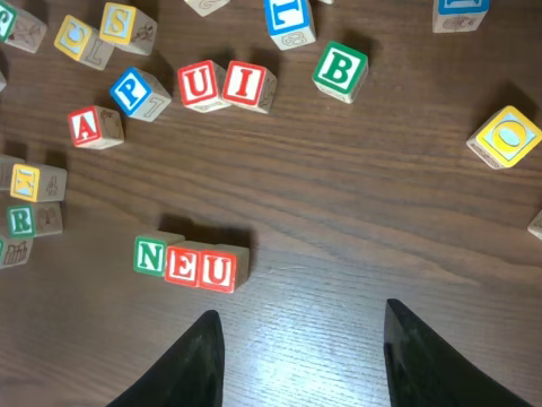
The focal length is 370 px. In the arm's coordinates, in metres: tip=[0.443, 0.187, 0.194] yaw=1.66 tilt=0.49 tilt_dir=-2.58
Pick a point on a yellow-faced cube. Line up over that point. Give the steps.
Yellow-faced cube: at (503, 141)
Where the gripper would land: (353, 247)
Error right in the picture ≈ 0.097 m
Error up in the picture ≈ 0.075 m
Picture right, in the arm's axes = (cos(yaw), sin(yaw)) = (cos(1.66), sin(1.66)) = (-0.089, 0.996)
Picture up, in the arm's axes = (-sin(yaw), cos(yaw)) = (-0.996, -0.089)
Move = error right × picture right + error up × picture up = 0.097 × (-0.089, 0.996) + 0.075 × (-0.996, -0.089) = (-0.083, 0.090) m
New position = tip + move = (0.443, 0.187) + (-0.083, 0.090) = (0.360, 0.277) m
Length of the move = √((-0.083)² + 0.090²) = 0.122 m
Lined up to begin with (within 0.02 m)? 0.122 ≥ 0.02, so no
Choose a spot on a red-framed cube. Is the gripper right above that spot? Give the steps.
Red-framed cube: at (96, 126)
Where the gripper would land: (353, 247)
Error right in the picture ≈ -0.210 m
Error up in the picture ≈ 0.099 m
Picture right, in the arm's axes = (cos(yaw), sin(yaw)) = (cos(1.66), sin(1.66)) = (-0.089, 0.996)
Picture up, in the arm's axes = (-sin(yaw), cos(yaw)) = (-0.996, -0.089)
Move = error right × picture right + error up × picture up = -0.210 × (-0.089, 0.996) + 0.099 × (-0.996, -0.089) = (-0.080, -0.218) m
New position = tip + move = (0.443, 0.187) + (-0.080, -0.218) = (0.363, -0.031) m
Length of the move = √((-0.080)² + (-0.218)²) = 0.232 m
Lined up (within 0.02 m)? 0.232 ≥ 0.02, so no
